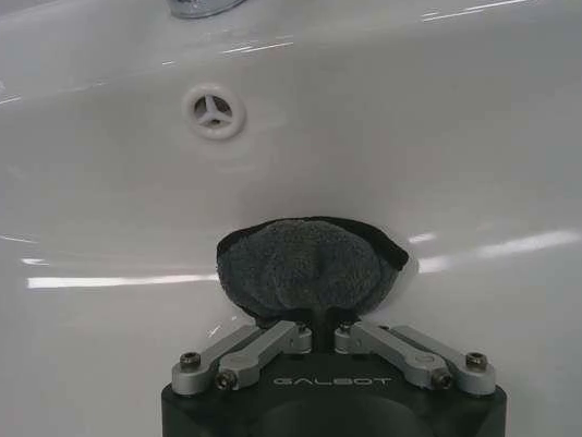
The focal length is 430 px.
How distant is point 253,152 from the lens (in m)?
0.20

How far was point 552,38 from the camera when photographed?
0.16 m

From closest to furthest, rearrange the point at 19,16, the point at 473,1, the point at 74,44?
the point at 473,1 → the point at 74,44 → the point at 19,16

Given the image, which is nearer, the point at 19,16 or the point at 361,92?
the point at 361,92

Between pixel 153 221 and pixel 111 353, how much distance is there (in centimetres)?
8.2

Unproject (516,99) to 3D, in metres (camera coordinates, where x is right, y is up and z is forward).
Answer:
(0.092, 0.049, 0.171)

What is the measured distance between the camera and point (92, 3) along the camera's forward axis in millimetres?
223

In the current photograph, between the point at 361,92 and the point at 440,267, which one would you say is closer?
the point at 361,92

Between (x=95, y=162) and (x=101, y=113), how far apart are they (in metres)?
0.03

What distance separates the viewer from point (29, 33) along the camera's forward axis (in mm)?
226

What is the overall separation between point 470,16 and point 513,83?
3.2 centimetres

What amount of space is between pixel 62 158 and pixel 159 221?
60 millimetres

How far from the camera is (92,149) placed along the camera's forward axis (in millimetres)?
214

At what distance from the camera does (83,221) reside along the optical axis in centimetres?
25.4

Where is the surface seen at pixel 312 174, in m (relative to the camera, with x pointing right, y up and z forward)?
(0.010, 0.021, 0.203)

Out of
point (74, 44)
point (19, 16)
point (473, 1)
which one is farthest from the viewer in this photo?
point (19, 16)

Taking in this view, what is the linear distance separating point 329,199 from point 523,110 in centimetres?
9.2

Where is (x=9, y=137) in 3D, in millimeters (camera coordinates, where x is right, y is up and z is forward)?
(-143, 41, 214)

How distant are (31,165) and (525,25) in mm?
245

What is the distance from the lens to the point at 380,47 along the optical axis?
17.2cm

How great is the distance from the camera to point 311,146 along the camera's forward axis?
0.637ft

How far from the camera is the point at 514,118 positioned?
17.3 centimetres

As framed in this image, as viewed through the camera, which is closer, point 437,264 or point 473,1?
point 473,1
